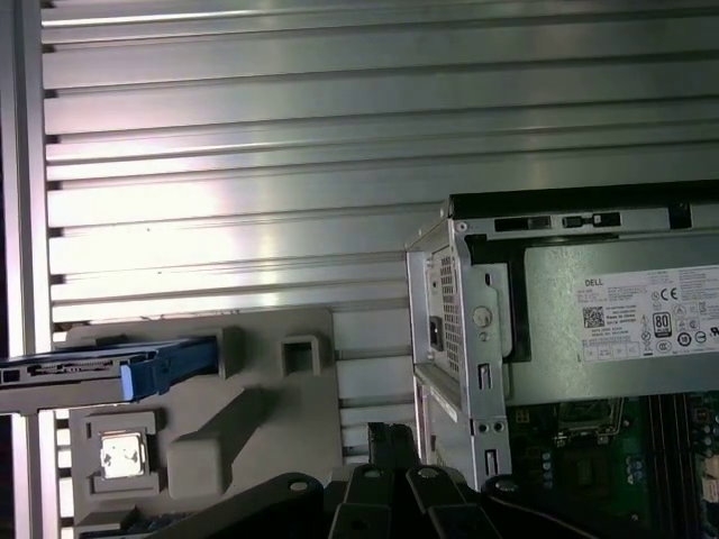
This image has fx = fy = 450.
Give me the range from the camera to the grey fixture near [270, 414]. 0.362 m, roughly.
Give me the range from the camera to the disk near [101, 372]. 0.214 m, roughly.
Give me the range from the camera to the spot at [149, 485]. 0.346 m, roughly.
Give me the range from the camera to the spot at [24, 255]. 0.369 m, roughly.
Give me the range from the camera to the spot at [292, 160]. 0.378 m, roughly.
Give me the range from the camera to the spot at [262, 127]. 0.379 m, roughly.
